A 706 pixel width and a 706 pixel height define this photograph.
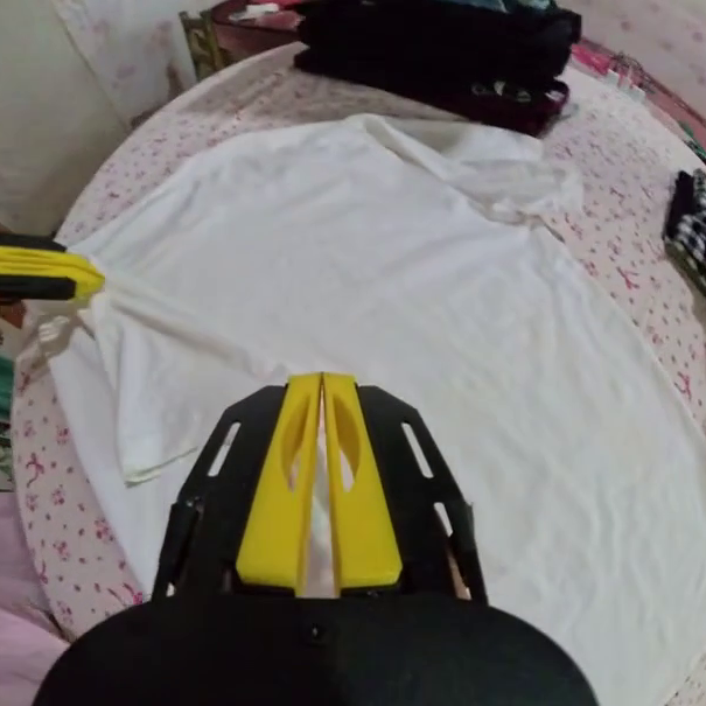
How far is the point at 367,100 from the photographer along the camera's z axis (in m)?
0.406

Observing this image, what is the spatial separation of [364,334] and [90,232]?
370 mm

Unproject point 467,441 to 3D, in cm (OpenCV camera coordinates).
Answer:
(8.3, 6.2, 22.3)

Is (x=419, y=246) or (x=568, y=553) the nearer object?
(x=568, y=553)

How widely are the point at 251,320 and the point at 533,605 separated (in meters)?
0.311

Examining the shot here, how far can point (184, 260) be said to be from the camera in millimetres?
286

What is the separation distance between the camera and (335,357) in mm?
247

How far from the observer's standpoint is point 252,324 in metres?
0.258

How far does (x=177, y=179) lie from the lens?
33.7cm

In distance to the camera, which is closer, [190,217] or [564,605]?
[564,605]

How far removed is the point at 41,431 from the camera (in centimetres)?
21.8

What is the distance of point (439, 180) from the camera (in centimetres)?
33.1

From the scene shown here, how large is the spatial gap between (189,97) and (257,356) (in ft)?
1.826

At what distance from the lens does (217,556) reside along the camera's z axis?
0.182 ft

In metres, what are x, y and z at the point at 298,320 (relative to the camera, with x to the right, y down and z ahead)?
(-0.044, -0.026, 0.259)

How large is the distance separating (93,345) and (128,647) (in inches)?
12.10

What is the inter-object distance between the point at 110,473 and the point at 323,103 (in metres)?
0.529

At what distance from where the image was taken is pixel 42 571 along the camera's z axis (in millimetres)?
167

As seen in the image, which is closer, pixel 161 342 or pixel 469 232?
pixel 161 342

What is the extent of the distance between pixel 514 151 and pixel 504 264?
0.668 ft

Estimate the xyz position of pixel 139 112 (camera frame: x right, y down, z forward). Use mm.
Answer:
(-1070, -1312, 1231)
